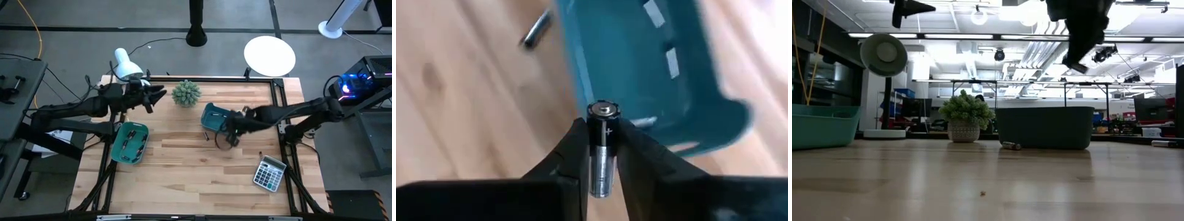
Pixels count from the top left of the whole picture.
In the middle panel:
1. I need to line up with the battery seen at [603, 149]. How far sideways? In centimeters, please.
0.2 centimetres to the left.
